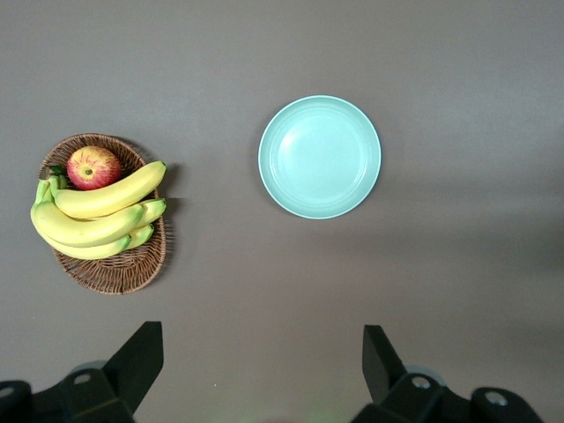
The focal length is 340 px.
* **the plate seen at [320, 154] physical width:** 19.9 centimeters
